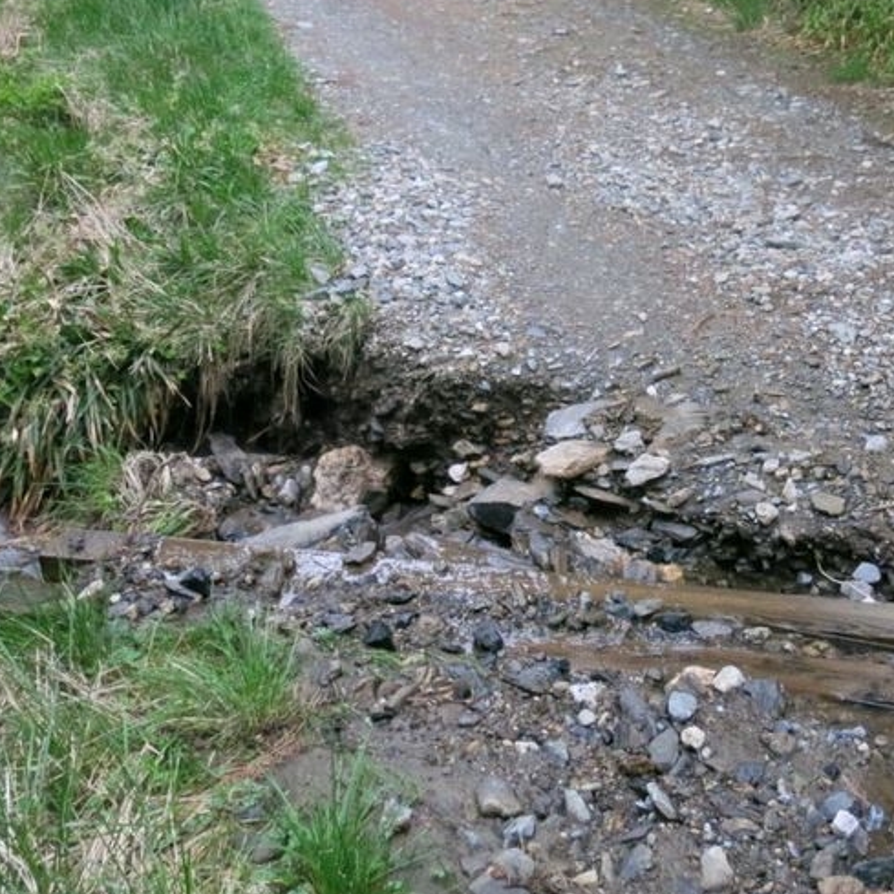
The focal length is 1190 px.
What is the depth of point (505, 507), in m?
4.70
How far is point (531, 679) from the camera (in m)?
3.72
